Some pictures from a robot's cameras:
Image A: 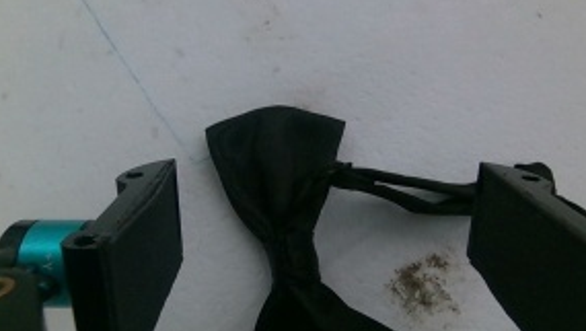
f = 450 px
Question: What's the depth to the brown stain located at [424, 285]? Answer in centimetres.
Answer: 14.9 centimetres.

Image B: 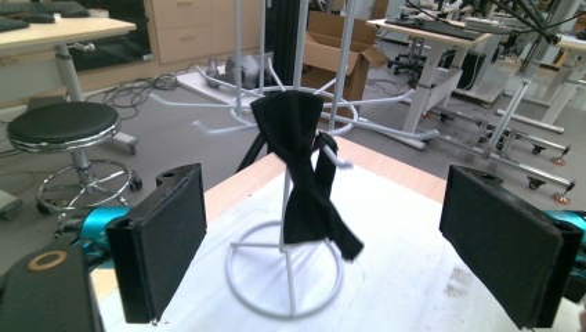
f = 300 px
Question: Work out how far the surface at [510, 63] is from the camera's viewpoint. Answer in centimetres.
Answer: 355.7 centimetres.

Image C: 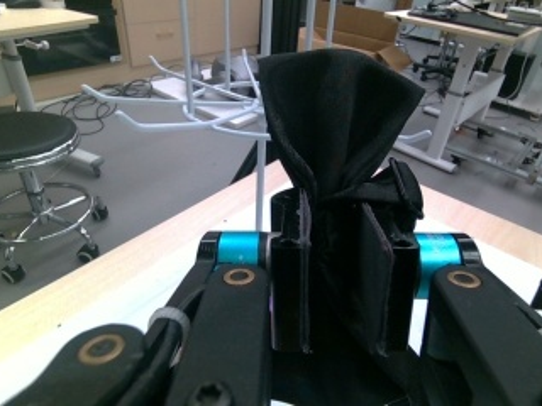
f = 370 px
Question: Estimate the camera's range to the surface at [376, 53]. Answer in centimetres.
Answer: 174.7 centimetres.

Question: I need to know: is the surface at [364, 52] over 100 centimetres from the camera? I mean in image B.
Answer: Yes.

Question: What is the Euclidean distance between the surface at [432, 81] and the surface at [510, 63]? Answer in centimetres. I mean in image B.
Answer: 259.7 centimetres.

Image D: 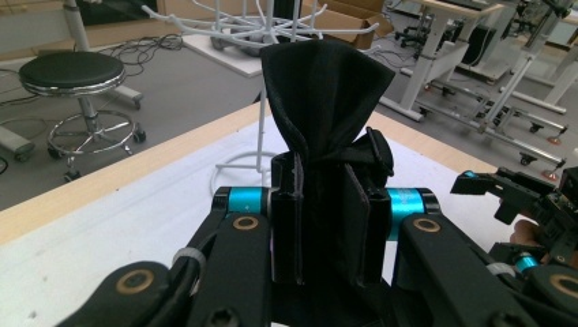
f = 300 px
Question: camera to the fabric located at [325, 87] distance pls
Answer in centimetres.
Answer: 8.8 centimetres.

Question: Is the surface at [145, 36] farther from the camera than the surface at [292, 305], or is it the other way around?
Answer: The surface at [145, 36].

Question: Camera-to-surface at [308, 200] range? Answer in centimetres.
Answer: 9.0 centimetres.

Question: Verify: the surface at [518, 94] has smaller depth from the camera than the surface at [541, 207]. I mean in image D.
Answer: No.

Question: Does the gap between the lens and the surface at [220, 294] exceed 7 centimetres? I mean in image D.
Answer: No.

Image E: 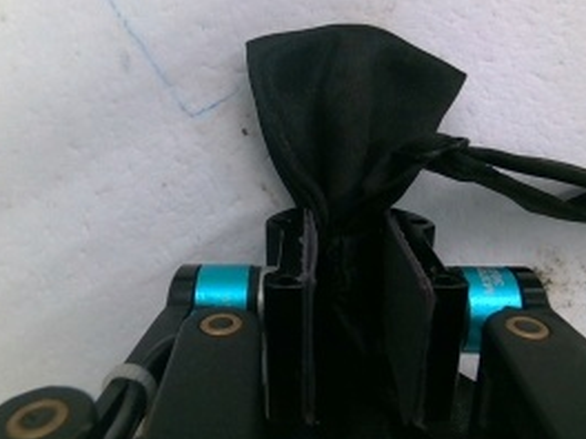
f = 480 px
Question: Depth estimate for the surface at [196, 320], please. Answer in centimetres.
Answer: 7.1 centimetres.

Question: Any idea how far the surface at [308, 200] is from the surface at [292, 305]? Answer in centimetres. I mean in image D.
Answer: 3.0 centimetres.

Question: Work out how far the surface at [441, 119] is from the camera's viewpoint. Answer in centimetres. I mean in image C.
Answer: 183.9 centimetres.

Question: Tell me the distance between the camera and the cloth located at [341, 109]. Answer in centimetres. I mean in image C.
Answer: 8.7 centimetres.

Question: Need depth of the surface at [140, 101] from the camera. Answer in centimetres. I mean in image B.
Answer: 213.0 centimetres.

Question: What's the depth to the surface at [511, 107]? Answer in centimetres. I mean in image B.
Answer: 175.2 centimetres.

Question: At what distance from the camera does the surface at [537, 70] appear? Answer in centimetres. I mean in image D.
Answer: 307.9 centimetres.

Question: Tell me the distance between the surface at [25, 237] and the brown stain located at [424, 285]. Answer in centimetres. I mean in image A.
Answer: 11.9 centimetres.

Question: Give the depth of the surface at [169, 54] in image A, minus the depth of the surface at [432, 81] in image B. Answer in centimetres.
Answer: -162.4 centimetres.

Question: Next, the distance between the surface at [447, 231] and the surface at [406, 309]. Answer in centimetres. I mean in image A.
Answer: 3.0 centimetres.

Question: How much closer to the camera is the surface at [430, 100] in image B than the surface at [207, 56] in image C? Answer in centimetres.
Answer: 110.0 centimetres.

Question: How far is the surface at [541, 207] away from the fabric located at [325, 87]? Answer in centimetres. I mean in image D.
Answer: 32.1 centimetres.

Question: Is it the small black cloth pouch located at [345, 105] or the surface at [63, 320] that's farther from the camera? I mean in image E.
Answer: The surface at [63, 320].

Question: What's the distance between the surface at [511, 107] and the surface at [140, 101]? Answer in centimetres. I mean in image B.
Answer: 241.2 centimetres.

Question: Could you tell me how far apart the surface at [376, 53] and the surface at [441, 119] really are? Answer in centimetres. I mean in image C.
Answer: 47.6 centimetres.

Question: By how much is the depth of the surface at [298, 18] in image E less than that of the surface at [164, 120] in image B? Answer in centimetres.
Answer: 181.1 centimetres.

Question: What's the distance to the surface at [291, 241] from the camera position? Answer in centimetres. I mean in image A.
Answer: 13.9 centimetres.

